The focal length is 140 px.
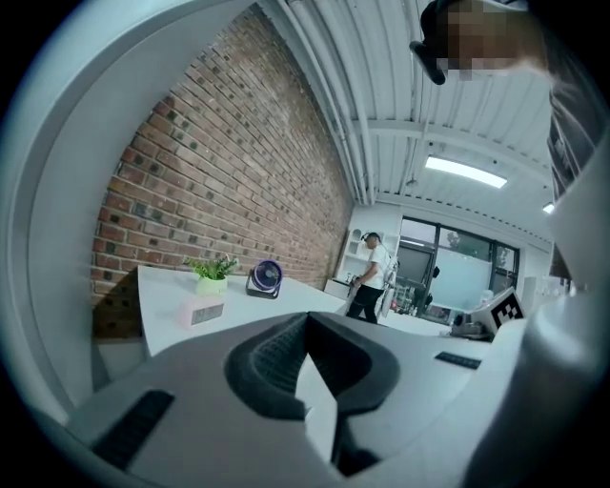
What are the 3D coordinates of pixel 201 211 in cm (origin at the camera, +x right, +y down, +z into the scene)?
(-50.9, -16.4, 60.8)

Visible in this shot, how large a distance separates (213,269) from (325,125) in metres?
1.773

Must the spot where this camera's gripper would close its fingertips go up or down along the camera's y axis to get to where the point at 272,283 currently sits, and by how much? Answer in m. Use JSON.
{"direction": "down", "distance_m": 0.141}

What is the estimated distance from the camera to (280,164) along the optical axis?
3.216 ft

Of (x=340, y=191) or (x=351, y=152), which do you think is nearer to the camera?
(x=351, y=152)

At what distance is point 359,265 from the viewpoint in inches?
111.11

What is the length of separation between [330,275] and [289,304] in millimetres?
2196

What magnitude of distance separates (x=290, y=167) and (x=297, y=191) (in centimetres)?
23.0

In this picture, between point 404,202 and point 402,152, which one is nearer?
point 402,152

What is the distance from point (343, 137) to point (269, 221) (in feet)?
4.598

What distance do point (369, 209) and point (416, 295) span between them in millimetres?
2256

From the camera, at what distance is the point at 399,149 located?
5.518ft

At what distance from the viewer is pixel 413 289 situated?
2.699 metres

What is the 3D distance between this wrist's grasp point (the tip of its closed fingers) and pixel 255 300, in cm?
60.2

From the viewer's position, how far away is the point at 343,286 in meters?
2.170

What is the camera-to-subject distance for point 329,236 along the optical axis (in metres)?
2.221

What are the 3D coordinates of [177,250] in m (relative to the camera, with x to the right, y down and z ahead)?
(-0.597, 0.027, 0.543)

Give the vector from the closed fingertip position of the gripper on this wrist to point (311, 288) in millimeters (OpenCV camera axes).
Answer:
(45, 348, 1166)

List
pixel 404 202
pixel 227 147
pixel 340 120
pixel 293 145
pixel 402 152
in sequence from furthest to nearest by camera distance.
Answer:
pixel 404 202 > pixel 402 152 > pixel 340 120 > pixel 293 145 > pixel 227 147

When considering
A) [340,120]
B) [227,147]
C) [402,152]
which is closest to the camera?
[227,147]

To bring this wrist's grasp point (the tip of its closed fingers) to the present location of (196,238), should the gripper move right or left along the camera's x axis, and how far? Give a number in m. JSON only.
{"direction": "left", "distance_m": 0.549}

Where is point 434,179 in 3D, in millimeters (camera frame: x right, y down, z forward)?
(2282, -1151, 1915)

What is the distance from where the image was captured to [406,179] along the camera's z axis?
2193 millimetres

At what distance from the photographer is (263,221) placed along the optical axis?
991 mm

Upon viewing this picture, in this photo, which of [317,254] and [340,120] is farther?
[317,254]

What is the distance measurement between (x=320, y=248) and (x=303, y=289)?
97.2cm

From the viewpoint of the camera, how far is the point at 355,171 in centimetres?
210.0
